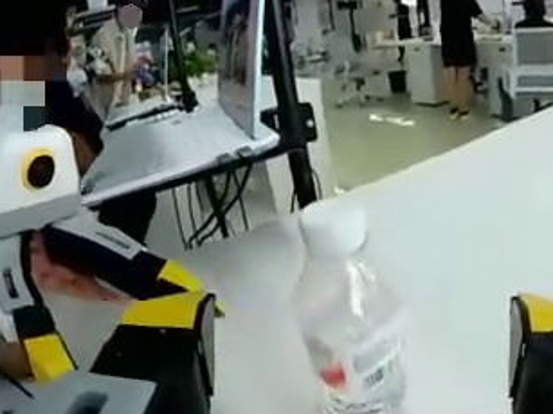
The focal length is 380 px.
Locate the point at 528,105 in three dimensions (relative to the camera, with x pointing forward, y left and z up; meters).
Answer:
(2.576, -2.090, 0.795)

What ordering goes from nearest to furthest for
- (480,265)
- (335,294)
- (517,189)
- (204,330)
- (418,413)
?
(204,330)
(335,294)
(418,413)
(480,265)
(517,189)

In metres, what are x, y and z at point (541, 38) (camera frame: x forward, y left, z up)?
(2.051, -1.894, 1.175)

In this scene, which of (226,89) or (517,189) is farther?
(226,89)

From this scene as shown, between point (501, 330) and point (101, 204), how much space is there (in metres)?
0.424

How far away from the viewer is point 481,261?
1.226 feet

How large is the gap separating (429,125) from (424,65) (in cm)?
90.0

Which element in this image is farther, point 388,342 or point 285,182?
point 285,182

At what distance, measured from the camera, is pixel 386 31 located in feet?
15.427

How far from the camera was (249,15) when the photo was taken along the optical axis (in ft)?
1.368

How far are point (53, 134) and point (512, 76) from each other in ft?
9.749

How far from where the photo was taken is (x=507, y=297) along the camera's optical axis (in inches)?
12.39

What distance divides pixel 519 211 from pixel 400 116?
3677mm

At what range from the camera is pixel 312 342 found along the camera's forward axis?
0.676 ft

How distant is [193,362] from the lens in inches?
3.22

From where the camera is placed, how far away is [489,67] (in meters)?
2.925

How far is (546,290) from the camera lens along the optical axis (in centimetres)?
30.0

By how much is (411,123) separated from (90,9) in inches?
150.53

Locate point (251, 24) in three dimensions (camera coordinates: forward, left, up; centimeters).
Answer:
(40.6, 3.6, 20.9)

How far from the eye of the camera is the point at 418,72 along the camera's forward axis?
3930 mm

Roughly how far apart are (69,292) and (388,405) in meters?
0.242

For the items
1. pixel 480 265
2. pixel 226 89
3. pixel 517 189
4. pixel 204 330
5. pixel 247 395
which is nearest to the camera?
pixel 204 330

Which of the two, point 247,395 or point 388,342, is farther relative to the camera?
point 247,395
